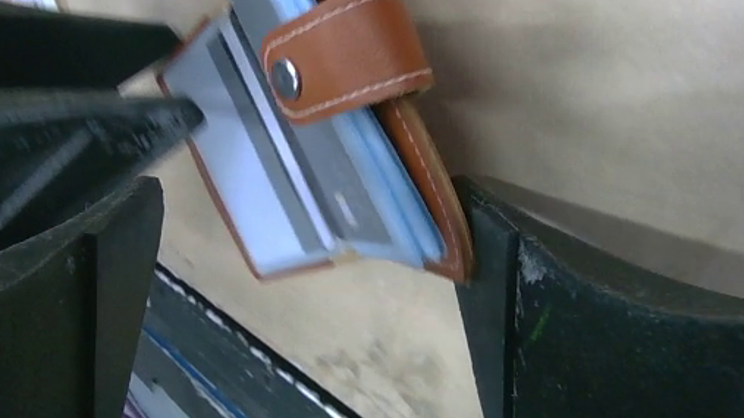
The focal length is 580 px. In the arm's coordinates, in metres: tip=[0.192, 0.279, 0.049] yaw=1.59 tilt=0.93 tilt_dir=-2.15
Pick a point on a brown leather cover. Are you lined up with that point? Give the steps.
Brown leather cover: pixel (352, 49)
Spot straight below the gripper: (336, 171)
Gap right in the picture: about 0.023 m
Gap up in the picture: about 0.043 m
Picture right, in the arm's axes = (cos(yaw), sin(yaw)) = (cos(1.59), sin(1.59)) = (-0.019, 1.000)
Picture up, in the arm's axes = (-sin(yaw), cos(yaw)) = (-1.000, -0.019)
Move = gap right * picture right + gap up * picture up = 0.023 * (-0.019, 1.000) + 0.043 * (-1.000, -0.019) = (-0.043, 0.022) m
New position = tip + move = (0.192, 0.279) + (-0.043, 0.022) = (0.149, 0.301) m
Length of the move = sqrt((-0.043)^2 + 0.022^2) = 0.048 m
Lined up (within 0.02 m)? 0.048 >= 0.02, so no
